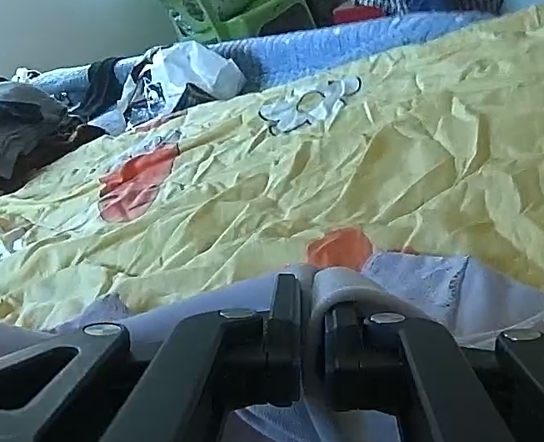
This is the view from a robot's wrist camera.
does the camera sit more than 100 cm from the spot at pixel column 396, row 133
No
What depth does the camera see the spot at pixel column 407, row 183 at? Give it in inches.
15.7 in
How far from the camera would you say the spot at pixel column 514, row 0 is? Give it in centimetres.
132.9 cm
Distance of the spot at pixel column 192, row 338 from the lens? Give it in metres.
0.091 m
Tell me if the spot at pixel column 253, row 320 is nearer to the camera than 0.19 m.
Yes
